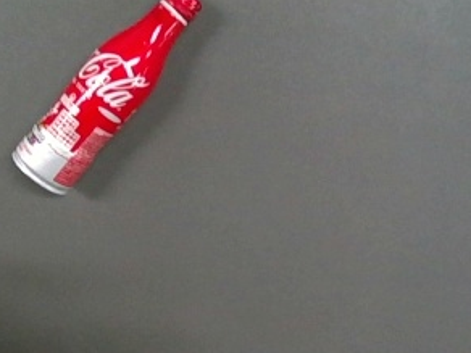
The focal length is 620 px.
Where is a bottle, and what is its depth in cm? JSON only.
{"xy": [115, 81], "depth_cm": 46.6}
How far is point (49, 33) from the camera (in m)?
0.506
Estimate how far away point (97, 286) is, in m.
0.546
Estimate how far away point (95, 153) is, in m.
0.498
